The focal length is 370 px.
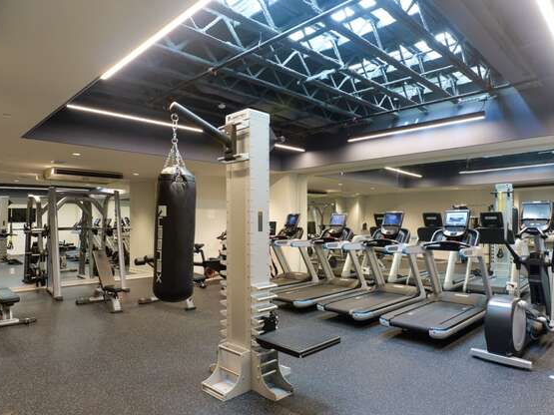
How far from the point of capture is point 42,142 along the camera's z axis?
18.8 ft

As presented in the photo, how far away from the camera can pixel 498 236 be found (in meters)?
4.35

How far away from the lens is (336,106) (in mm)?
6498

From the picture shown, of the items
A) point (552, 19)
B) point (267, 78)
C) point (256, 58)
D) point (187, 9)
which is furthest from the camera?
point (267, 78)

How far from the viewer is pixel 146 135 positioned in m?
6.74

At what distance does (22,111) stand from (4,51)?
1657 mm

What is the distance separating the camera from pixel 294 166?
8.75 m

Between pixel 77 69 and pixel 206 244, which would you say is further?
pixel 206 244

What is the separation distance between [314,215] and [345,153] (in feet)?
19.2

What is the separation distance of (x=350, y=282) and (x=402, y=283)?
1.41 m

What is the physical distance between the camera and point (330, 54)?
476 centimetres

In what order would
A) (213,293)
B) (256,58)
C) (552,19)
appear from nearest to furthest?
(552,19) → (256,58) → (213,293)

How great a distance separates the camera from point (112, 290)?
5547mm

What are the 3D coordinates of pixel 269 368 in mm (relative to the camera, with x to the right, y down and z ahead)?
(-69, 1341, 3043)

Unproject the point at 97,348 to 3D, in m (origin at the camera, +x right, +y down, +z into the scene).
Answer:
(-1.99, 1.57, 3.99)

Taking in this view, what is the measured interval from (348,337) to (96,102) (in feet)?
16.9

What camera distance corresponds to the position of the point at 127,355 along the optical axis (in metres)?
3.78

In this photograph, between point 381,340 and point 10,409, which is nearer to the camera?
point 10,409

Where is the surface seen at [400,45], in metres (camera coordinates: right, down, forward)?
(1.50, -1.97, 4.50)

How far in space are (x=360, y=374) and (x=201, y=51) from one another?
4.08 metres

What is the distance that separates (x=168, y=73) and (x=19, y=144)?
319cm

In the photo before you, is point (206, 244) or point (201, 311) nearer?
point (201, 311)

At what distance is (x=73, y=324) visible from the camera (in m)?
4.86
